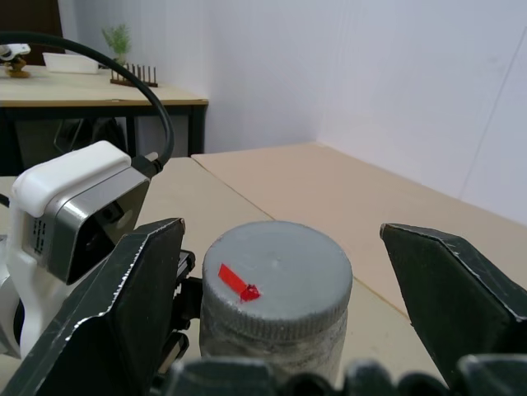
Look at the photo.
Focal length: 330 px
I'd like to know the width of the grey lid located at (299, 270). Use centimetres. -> approximately 4.5 centimetres
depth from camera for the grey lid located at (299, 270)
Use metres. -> approximately 0.096 metres
